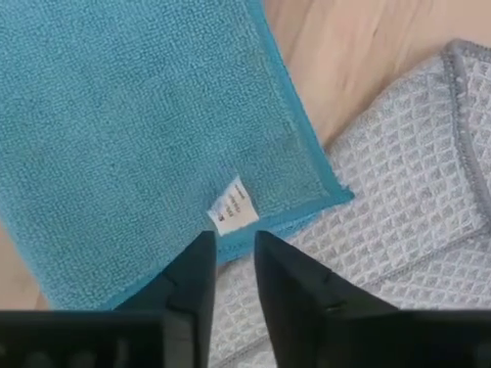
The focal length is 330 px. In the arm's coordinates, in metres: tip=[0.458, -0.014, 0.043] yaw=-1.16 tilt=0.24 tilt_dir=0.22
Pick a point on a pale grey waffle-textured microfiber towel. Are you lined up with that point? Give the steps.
Pale grey waffle-textured microfiber towel: at (425, 241)
Spot straight below the gripper: (221, 214)
Offset right in the picture ~ 0.103 m
Offset up in the picture ~ -0.016 m
Picture right, in the arm's axes = (cos(yaw), sin(yaw)) = (cos(-1.16), sin(-1.16)) = (0.399, -0.917)
Picture up, in the arm's axes = (-sin(yaw), cos(yaw)) = (0.917, 0.399)
Move = offset right * picture right + offset up * picture up = 0.103 * (0.399, -0.917) + (-0.016) * (0.917, 0.399) = (0.026, -0.101) m
Goal = tip + move = (0.458, -0.014) + (0.026, -0.101) = (0.484, -0.115) m
Distance to move = sqrt(0.026**2 + (-0.101)**2) = 0.104 m
Lined up (within 0.02 m)? 0.104 >= 0.02, so no
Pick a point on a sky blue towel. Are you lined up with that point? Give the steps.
Sky blue towel: at (116, 103)
Spot straight below the gripper: (221, 214)
Offset right in the picture ~ -0.047 m
Offset up in the picture ~ 0.050 m
Picture right, in the arm's axes = (cos(yaw), sin(yaw)) = (cos(-1.16), sin(-1.16)) = (0.399, -0.917)
Picture up, in the arm's axes = (-sin(yaw), cos(yaw)) = (0.917, 0.399)
Move = offset right * picture right + offset up * picture up = -0.047 * (0.399, -0.917) + 0.050 * (0.917, 0.399) = (0.027, 0.063) m
Goal = tip + move = (0.458, -0.014) + (0.027, 0.063) = (0.485, 0.049) m
Distance to move = sqrt(0.027**2 + 0.063**2) = 0.069 m
Lined up (within 0.02 m)? 0.069 >= 0.02, so no
